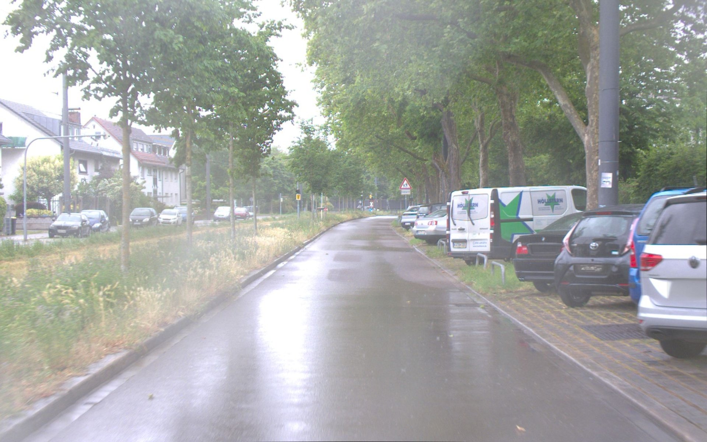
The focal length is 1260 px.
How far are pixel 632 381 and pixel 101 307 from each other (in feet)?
17.6

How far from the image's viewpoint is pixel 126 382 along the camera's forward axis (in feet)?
35.1

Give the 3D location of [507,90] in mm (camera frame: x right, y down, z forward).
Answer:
(5013, -4007, 40423)

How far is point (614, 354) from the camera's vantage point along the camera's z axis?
12657mm

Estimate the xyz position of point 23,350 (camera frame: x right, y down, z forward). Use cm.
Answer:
(-264, 107, 1019)

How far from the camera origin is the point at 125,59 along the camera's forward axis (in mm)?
16102

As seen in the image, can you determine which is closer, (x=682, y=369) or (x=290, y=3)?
(x=682, y=369)

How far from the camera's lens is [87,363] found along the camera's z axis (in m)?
11.0

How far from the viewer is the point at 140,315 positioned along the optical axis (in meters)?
13.8

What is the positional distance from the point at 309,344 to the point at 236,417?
4605mm

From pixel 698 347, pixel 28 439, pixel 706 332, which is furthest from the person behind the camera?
pixel 698 347

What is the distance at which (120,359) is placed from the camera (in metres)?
11.7

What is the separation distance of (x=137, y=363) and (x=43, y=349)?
1055 millimetres

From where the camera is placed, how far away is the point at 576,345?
13.7m

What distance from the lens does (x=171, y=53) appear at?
53.7ft

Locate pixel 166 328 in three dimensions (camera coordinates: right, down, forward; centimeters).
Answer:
(-205, 125, 1408)

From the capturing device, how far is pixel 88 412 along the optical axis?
9168 millimetres

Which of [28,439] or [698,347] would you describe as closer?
[28,439]

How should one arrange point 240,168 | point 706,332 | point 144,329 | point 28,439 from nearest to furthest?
point 28,439 < point 706,332 < point 144,329 < point 240,168

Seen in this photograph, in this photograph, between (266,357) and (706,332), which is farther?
(266,357)

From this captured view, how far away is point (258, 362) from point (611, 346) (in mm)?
3958

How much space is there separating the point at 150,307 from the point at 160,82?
4.46m

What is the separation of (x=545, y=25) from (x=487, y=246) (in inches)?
212
